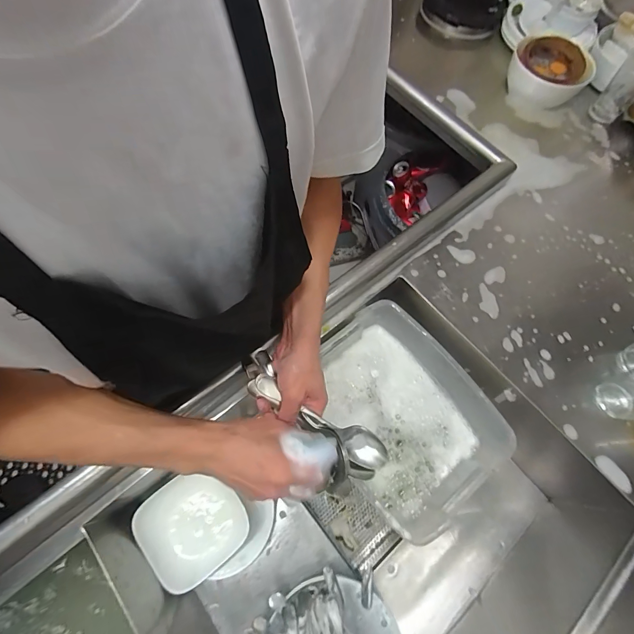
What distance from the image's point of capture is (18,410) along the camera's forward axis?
0.289 metres

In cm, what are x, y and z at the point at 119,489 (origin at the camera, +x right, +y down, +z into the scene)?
(-27.0, 23.6, 46.9)

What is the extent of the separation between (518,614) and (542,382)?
0.399 m

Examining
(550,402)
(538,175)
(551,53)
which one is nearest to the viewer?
(550,402)

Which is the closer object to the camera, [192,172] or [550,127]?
[192,172]

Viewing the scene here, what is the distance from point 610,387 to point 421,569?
0.459 metres

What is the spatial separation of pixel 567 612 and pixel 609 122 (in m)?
1.072

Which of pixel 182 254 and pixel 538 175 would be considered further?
pixel 538 175

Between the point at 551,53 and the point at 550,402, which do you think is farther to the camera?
the point at 551,53

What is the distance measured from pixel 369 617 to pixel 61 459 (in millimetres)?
527

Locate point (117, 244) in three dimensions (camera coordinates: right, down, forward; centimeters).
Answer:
(-11.8, -4.3, 20.2)

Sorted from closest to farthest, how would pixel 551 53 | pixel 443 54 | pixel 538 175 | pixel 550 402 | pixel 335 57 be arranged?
pixel 335 57, pixel 550 402, pixel 538 175, pixel 551 53, pixel 443 54

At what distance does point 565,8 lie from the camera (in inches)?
34.18

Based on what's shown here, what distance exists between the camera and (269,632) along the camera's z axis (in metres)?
0.531

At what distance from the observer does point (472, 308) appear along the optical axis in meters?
0.605

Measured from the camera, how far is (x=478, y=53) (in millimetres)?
970

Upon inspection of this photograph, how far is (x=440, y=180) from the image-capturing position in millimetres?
1081

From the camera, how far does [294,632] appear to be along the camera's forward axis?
52.7cm

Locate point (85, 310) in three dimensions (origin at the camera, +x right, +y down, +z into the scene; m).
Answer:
(-0.149, -0.004, 0.220)

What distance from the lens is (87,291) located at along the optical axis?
210 mm

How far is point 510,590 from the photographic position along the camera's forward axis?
60.6 centimetres

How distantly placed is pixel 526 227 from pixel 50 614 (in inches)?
38.04

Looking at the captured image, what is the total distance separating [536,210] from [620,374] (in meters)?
0.354
